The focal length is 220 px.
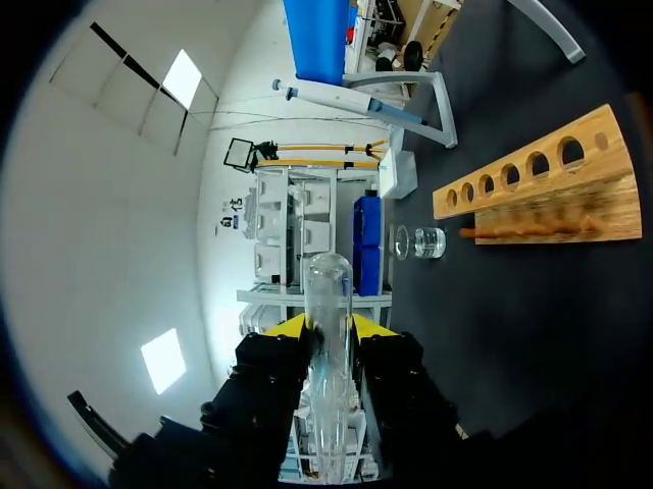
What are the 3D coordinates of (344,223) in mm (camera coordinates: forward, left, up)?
(2354, -149, 157)

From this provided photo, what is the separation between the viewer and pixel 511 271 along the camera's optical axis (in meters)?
0.186

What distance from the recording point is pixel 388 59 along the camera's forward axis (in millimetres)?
1308

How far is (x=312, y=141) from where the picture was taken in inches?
91.82

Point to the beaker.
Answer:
(419, 242)

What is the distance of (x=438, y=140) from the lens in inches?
12.13

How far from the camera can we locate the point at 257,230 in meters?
1.834

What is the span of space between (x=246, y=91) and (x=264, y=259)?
240.0cm

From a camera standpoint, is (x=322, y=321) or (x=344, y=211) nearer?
(x=322, y=321)

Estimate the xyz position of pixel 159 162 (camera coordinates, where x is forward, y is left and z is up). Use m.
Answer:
(1.521, 1.683, 0.743)

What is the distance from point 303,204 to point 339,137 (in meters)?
1.128

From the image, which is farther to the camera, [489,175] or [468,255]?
[468,255]

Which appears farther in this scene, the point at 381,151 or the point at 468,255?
the point at 381,151

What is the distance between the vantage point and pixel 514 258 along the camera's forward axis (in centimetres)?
18.2

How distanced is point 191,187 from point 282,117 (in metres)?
1.413

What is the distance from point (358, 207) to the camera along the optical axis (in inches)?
85.08

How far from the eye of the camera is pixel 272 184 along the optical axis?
71.62 inches

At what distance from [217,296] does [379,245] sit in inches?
79.42

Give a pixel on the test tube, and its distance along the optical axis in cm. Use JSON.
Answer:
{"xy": [330, 306], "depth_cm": 10.7}

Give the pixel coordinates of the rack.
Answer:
(540, 189)
